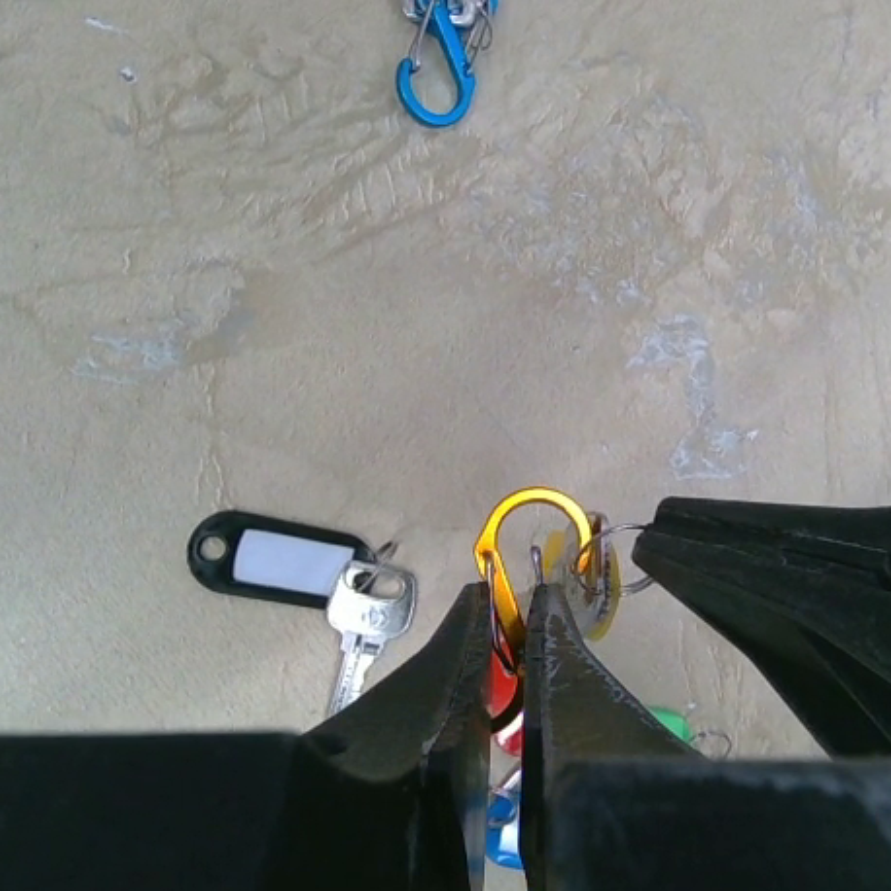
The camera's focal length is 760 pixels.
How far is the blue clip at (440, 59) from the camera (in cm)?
21.0
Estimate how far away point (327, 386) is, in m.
0.21
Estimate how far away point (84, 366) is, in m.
0.19
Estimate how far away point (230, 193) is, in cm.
20.1
